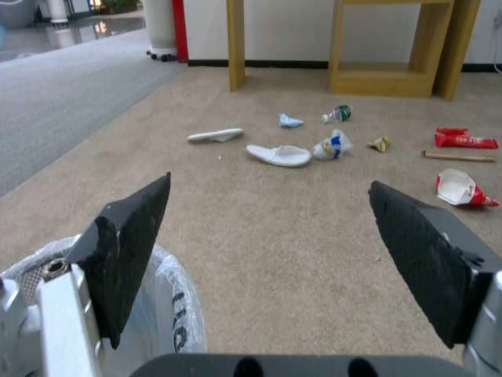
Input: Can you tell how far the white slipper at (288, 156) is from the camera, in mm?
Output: 994 millimeters or so.
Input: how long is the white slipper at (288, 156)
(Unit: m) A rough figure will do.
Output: That's around 0.23 meters.
